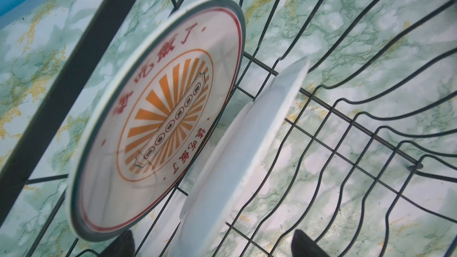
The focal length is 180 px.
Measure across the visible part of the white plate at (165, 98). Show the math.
Actual size ≈ 14.0 cm
Opposite edges: (76, 234), (232, 0)
Apparent size = √((232 − 76)² + (234 − 0)²) = 281 px
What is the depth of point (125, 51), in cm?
25.2
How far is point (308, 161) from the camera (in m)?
0.227
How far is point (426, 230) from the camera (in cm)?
21.5
